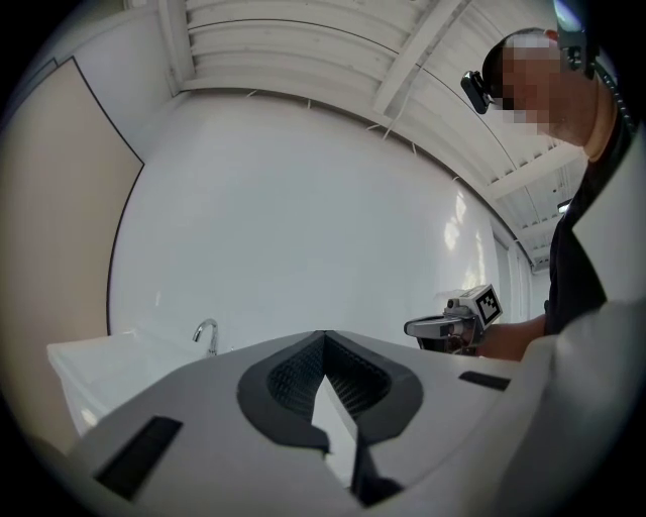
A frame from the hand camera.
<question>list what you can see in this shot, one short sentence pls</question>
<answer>A gripper, a white sink with a faucet, a beige panel, white walls and ceiling beams, and a person wearing a head-mounted device with a handheld device bearing a black-and-white marker.</answer>
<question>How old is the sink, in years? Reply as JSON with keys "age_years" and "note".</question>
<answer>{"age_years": null, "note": "can't tell the sink's age from a photo"}</answer>
<question>Where along the depth axis is the spot at pixel (324,192), counting from the camera? No need to be exact.</question>
<answer>88cm</answer>
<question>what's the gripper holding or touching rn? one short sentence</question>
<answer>It has a flat white piece between its black fingers.</answer>
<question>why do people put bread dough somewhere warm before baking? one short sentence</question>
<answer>Warmth helps the yeast work faster so the dough rises.</answer>
